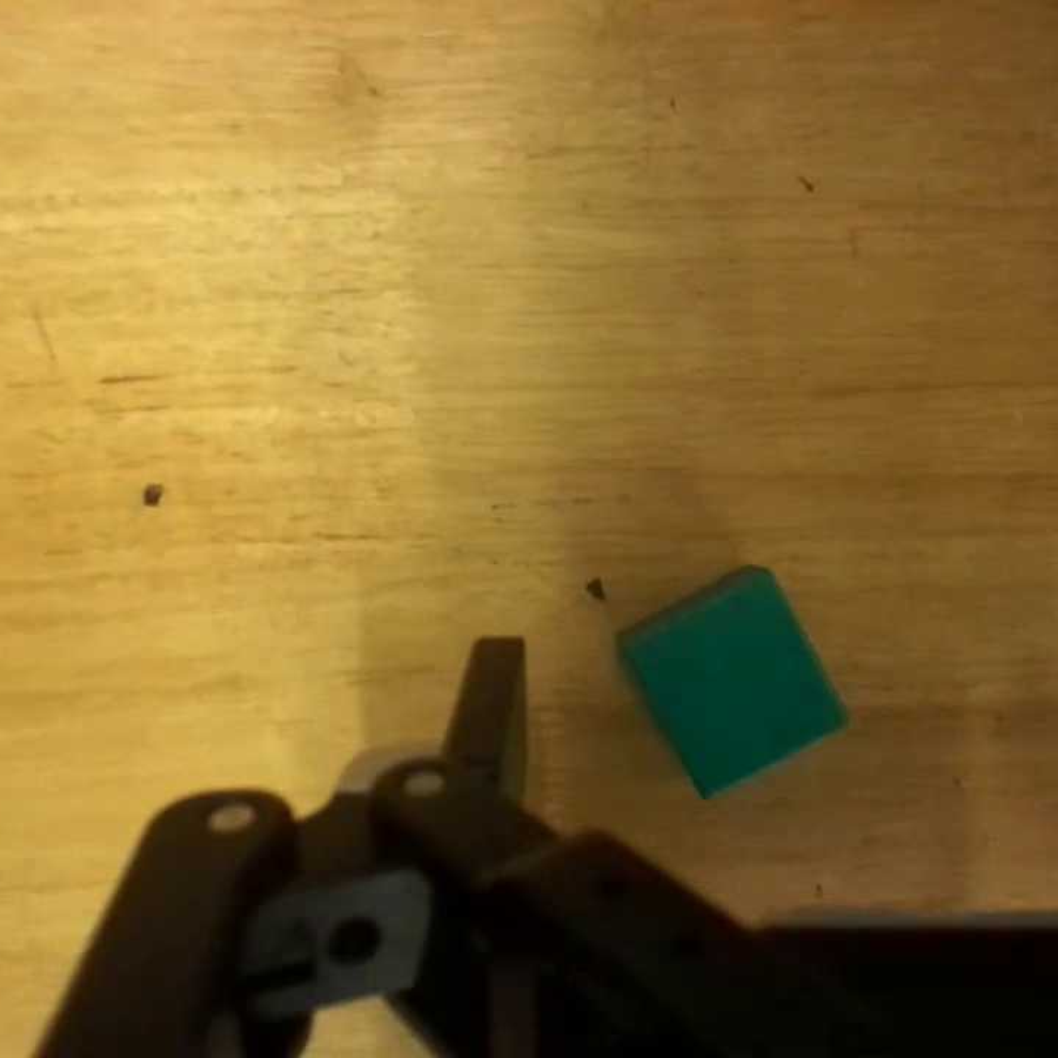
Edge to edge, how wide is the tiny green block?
3.2 cm
